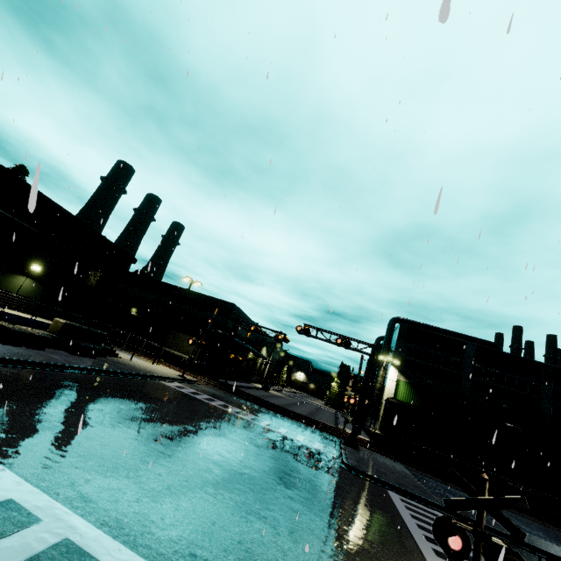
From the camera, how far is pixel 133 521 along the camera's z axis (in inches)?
221

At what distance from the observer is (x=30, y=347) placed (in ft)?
52.3

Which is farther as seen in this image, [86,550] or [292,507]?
[292,507]

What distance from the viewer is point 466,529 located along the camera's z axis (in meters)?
3.98

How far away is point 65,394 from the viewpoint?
11.5 m

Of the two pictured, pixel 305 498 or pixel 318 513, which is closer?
pixel 318 513

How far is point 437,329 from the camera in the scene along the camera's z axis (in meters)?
37.1

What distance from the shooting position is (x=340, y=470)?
15688 millimetres

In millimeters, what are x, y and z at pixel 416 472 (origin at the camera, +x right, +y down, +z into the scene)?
(11412, 16109, 23484)

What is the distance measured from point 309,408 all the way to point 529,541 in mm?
40377

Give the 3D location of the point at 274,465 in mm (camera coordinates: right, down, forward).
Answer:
(-249, 8096, 12250)

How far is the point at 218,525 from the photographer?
21.4 ft

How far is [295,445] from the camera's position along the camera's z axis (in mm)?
17656

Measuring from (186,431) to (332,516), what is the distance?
6785 mm

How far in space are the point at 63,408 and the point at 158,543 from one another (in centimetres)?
723

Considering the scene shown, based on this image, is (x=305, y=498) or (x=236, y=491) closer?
(x=236, y=491)

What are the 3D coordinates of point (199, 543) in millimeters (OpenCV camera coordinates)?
(-1645, 5327, 5691)

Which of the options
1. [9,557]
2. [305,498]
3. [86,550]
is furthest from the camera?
[305,498]

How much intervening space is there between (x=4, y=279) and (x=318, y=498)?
2120 centimetres

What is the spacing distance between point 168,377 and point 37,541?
21.5m

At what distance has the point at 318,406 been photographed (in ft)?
239

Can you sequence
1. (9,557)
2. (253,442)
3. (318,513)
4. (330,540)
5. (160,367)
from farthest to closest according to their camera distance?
(160,367), (253,442), (318,513), (330,540), (9,557)

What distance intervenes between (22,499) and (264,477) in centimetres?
755
